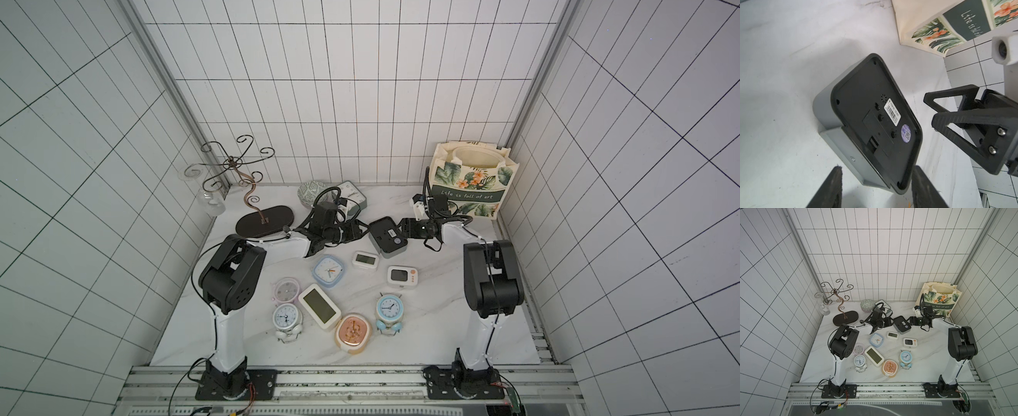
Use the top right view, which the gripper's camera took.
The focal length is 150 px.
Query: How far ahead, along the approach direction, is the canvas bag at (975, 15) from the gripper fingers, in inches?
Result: 10.4
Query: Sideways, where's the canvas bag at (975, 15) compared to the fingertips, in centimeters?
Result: right: 20.4
